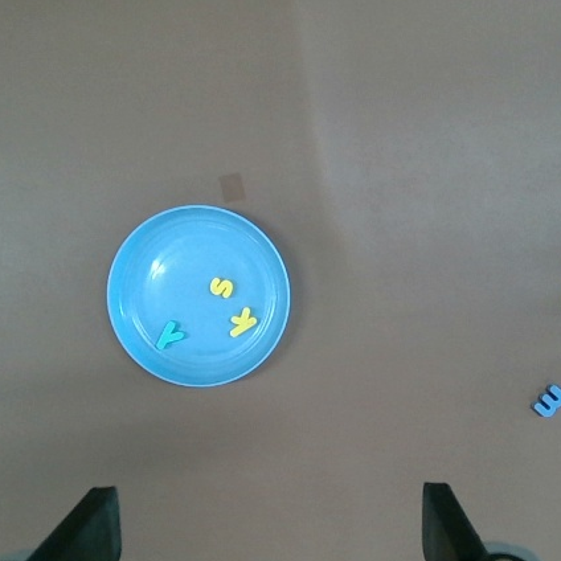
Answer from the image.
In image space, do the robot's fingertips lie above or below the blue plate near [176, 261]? The robot's fingertips appear below the blue plate near [176, 261] in the picture.
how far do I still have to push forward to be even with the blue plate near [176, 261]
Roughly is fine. Approximately 16 inches.
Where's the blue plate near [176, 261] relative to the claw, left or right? From what I can see, left.
